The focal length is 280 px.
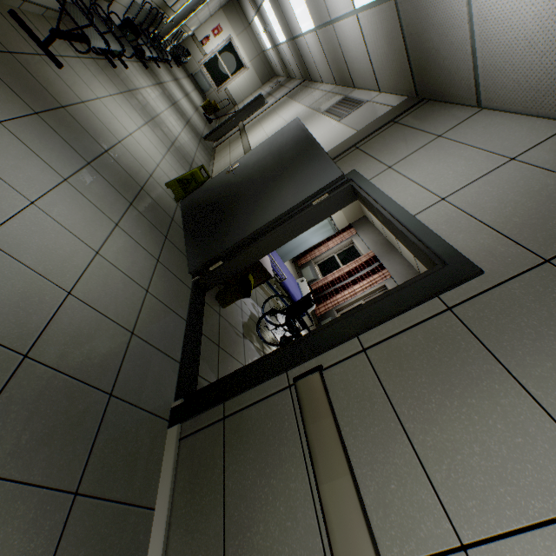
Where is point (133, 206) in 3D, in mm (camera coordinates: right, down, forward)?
(-1562, -774, 3002)

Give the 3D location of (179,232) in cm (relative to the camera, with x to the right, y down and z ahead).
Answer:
(-129, -60, 365)

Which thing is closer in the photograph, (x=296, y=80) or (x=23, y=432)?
(x=23, y=432)

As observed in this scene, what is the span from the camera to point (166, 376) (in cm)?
217

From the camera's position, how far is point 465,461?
3.42 ft

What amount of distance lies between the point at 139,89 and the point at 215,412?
6073 millimetres

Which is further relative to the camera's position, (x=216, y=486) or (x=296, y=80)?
(x=296, y=80)

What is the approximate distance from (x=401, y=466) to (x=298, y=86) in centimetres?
917

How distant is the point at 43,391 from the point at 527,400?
85.2 inches

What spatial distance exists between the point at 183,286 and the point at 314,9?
5.04 meters

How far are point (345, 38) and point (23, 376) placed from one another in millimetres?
5385

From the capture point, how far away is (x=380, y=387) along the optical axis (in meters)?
1.38

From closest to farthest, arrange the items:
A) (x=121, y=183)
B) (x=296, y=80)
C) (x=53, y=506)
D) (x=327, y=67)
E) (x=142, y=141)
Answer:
(x=53, y=506) < (x=121, y=183) < (x=142, y=141) < (x=327, y=67) < (x=296, y=80)

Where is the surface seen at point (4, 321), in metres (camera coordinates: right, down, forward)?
(-1.38, 0.22, 1.41)

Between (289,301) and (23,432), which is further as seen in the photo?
(289,301)

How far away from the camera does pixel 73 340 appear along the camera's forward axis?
1.67 meters

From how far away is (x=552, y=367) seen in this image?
109 centimetres

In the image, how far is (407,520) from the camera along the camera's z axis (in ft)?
3.36

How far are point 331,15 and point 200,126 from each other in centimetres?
567

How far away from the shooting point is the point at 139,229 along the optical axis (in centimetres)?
288

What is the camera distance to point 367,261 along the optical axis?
8828mm

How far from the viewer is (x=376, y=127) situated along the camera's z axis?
3303 mm

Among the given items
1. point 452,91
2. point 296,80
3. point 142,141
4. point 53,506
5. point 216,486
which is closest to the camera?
point 53,506
